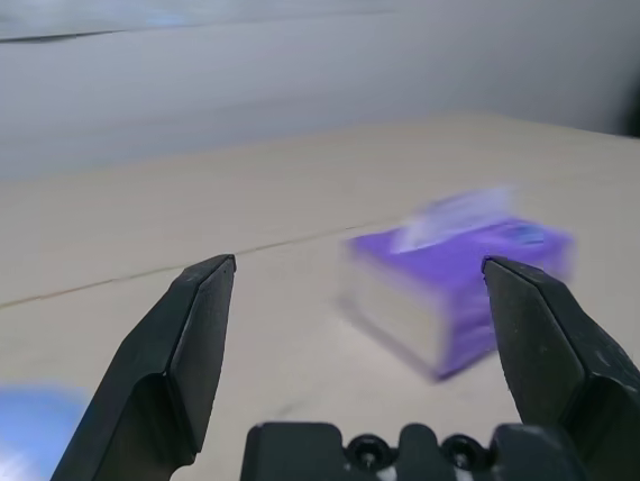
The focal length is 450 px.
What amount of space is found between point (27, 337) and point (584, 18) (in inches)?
68.19

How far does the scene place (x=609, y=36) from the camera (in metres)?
1.489

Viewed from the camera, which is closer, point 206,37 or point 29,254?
point 29,254

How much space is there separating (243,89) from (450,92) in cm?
63.5

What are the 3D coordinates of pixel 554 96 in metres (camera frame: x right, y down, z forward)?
(0.803, -0.496, 1.500)

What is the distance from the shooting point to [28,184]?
0.867 meters

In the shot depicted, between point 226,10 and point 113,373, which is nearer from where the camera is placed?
point 113,373

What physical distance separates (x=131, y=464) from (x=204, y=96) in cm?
114.1

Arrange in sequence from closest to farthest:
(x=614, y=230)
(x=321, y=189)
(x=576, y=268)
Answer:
(x=576, y=268), (x=614, y=230), (x=321, y=189)

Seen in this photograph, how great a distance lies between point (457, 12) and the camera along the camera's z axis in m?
1.258

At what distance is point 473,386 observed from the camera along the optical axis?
263 mm

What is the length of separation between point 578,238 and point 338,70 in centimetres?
91.3

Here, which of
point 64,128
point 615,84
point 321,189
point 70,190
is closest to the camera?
point 321,189

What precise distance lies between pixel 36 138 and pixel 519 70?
4.539ft

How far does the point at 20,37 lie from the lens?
0.953m

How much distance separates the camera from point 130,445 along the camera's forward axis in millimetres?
70

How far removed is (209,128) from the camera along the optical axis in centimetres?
113.7

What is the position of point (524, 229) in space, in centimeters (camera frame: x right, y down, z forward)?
(14.8, -0.8, 31.7)

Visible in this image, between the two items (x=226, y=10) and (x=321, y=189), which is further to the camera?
(x=226, y=10)

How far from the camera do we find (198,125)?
1.125 m

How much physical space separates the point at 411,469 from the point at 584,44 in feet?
5.886

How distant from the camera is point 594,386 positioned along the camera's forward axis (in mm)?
79

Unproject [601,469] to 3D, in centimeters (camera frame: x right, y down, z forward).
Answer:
(5.1, 4.1, 7.8)
